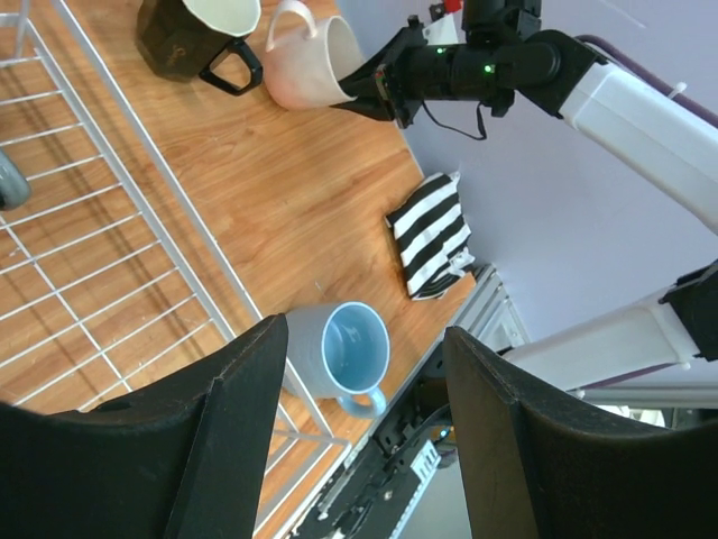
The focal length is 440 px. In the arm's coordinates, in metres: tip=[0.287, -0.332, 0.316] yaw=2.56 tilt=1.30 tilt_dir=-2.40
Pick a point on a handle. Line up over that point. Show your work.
Handle: pixel (238, 47)
Going straight down, the gripper lands at: (125, 378)
Offset right in the picture ≈ 0.011 m
Offset up in the picture ≈ 0.281 m
Picture right, in the arm's axes = (cos(yaw), sin(yaw)) = (cos(2.56), sin(2.56)) = (-0.836, 0.549)
Picture up, in the arm's axes = (-sin(yaw), cos(yaw)) = (-0.549, -0.836)
Move = offset right × picture right + offset up × picture up = 0.011 × (-0.836, 0.549) + 0.281 × (-0.549, -0.836) = (-0.163, -0.229) m
Target = tip + move = (0.287, -0.332) + (-0.163, -0.229) = (0.124, -0.561) m
Length of the move = √((-0.163)² + (-0.229)²) = 0.281 m
Lined up to begin with (within 0.02 m)? 0.281 ≥ 0.02, so no
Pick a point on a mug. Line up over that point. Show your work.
Mug: pixel (338, 350)
Going straight down, the gripper lands at: (125, 378)
Offset right in the picture ≈ 0.208 m
Offset up in the picture ≈ 0.047 m
Picture right, in the arm's axes = (cos(yaw), sin(yaw)) = (cos(2.56), sin(2.56)) = (-0.836, 0.549)
Picture up, in the arm's axes = (-sin(yaw), cos(yaw)) = (-0.549, -0.836)
Move = offset right × picture right + offset up × picture up = 0.208 × (-0.836, 0.549) + 0.047 × (-0.549, -0.836) = (-0.200, 0.075) m
Target = tip + move = (0.287, -0.332) + (-0.200, 0.075) = (0.087, -0.257) m
Length of the move = √((-0.200)² + 0.075²) = 0.214 m
Lined up to begin with (within 0.02 m)? 0.214 ≥ 0.02, so no
